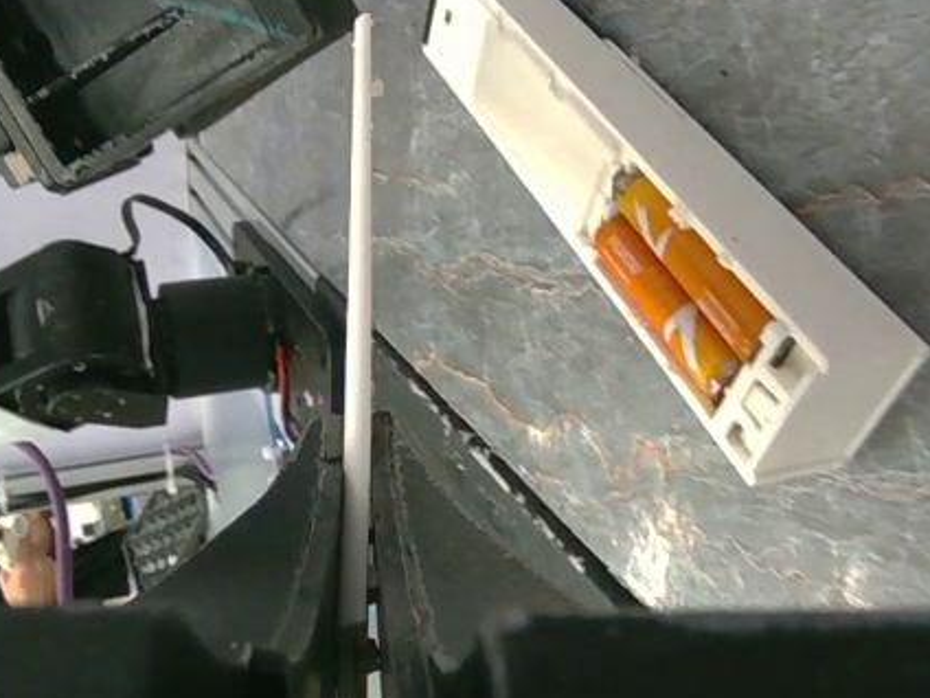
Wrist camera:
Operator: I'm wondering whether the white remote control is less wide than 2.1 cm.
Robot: no
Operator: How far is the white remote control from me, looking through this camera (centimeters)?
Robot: 13.8
